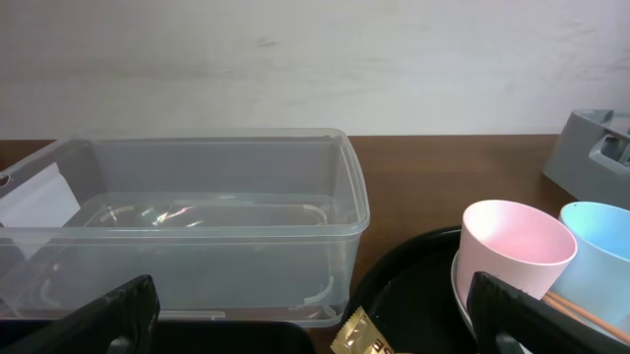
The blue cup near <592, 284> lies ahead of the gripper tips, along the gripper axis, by 11.3 centimetres.
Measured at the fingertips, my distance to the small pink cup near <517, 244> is 25.3 centimetres.
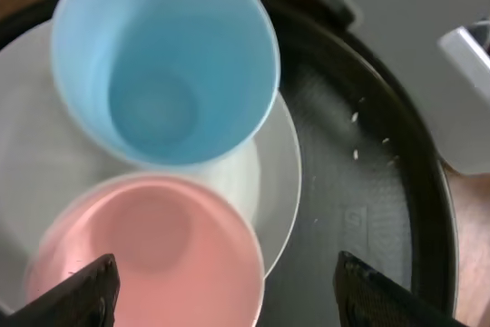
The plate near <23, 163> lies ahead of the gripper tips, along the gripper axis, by 7.4 centimetres.
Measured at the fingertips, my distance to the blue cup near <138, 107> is 11.6 centimetres.
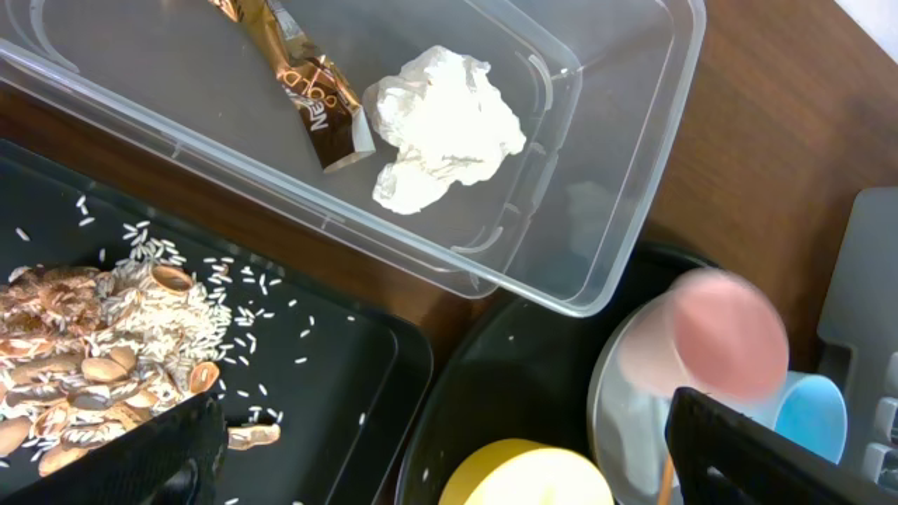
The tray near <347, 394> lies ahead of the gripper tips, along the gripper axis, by 14.0 centimetres.
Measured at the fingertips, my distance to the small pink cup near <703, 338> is 25.1 centimetres.
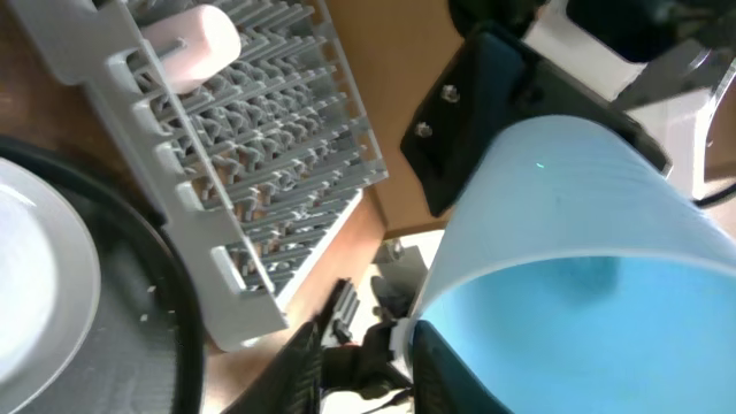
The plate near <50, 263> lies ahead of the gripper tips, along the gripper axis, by 17.2 centimetres.
